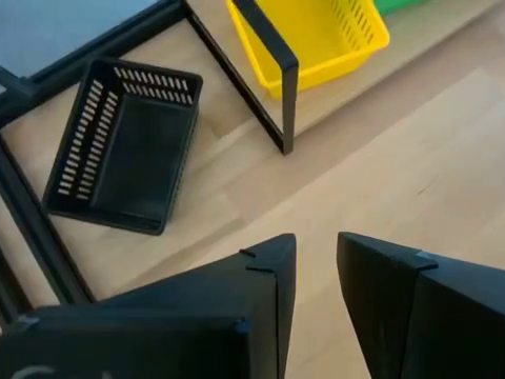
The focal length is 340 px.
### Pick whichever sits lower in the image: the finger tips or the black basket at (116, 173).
the finger tips

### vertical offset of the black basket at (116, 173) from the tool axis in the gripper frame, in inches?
1.7 inches down

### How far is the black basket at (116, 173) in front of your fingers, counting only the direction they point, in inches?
9.3 inches

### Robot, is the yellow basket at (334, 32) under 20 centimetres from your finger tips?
no

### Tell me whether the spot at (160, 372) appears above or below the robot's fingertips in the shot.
below

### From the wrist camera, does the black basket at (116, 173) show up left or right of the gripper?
left

